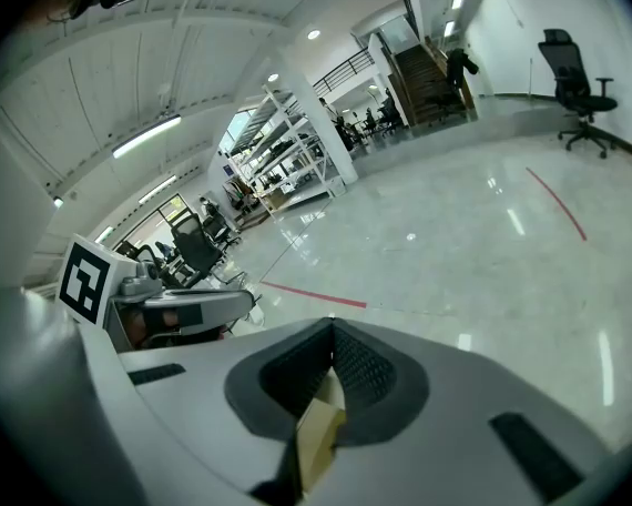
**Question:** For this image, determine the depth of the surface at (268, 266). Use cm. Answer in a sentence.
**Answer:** The surface at (268, 266) has a depth from the camera of 188.3 cm.

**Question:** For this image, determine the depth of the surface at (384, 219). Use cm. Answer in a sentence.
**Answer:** The surface at (384, 219) has a depth from the camera of 129.8 cm.

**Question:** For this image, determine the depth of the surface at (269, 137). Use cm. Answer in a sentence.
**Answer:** The surface at (269, 137) has a depth from the camera of 243.7 cm.

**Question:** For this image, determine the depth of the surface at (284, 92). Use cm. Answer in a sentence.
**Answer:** The surface at (284, 92) has a depth from the camera of 192.8 cm.

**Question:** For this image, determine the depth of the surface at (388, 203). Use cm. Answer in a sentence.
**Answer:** The surface at (388, 203) has a depth from the camera of 145.0 cm.

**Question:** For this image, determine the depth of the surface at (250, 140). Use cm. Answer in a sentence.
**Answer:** The surface at (250, 140) has a depth from the camera of 322.7 cm.

